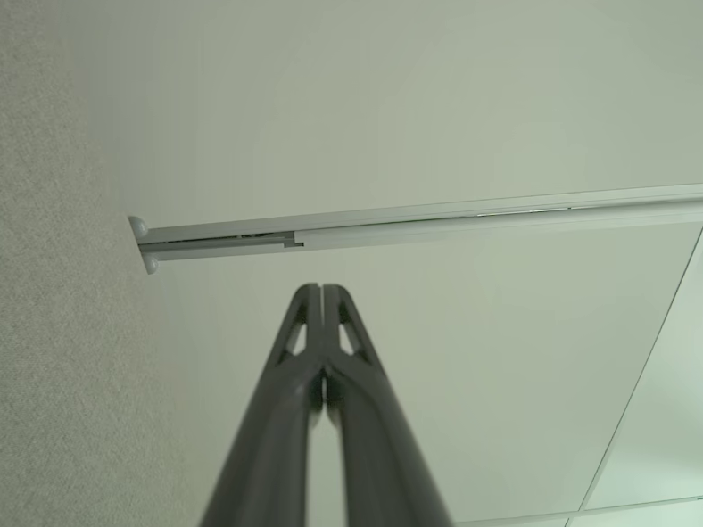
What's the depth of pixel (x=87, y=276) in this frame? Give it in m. about 0.293 m
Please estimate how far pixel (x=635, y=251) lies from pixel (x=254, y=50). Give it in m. about 0.814 m
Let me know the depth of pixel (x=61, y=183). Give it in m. about 0.272 m
